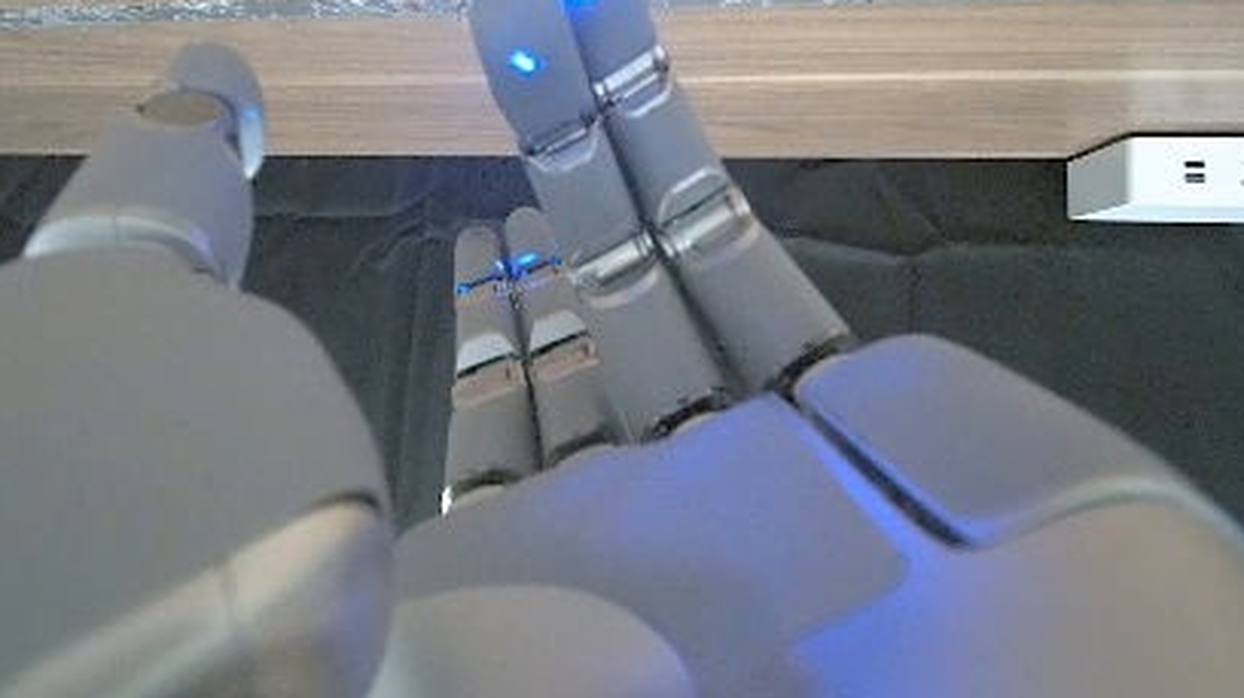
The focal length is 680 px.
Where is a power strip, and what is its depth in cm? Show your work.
Pixel: (1151, 181)
Edge pixels: (1213, 138), (1213, 220)
Apparent size = 220 - 138 = 82 px
Real size ≈ 5.4 cm
Distance from the camera = focal length × real size / apparent size = 680 × 5.4 / 82 = 44.8 cm
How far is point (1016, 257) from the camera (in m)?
0.523
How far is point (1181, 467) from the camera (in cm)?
49.3
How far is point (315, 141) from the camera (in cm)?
54.3
